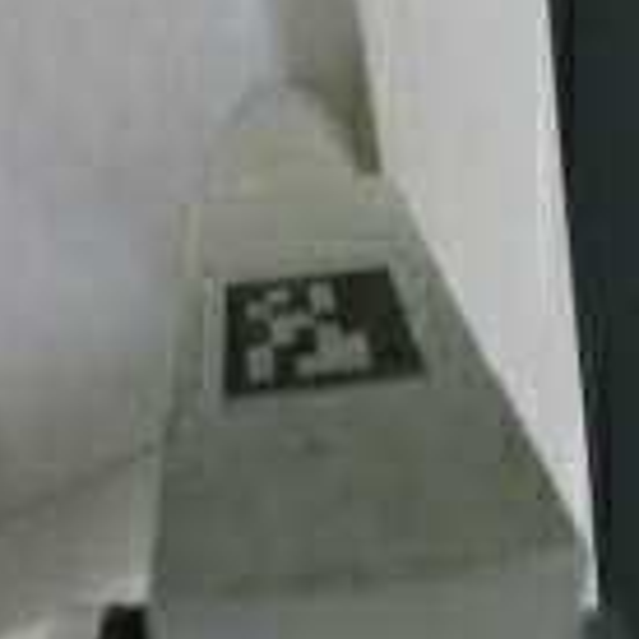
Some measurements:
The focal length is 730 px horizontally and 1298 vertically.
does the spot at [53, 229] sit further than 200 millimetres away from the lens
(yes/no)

no

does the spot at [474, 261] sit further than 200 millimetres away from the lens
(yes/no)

no

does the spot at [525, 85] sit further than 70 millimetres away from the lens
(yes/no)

yes

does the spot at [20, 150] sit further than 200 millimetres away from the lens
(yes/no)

no

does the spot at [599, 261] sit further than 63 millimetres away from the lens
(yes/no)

yes

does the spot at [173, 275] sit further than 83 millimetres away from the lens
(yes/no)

yes

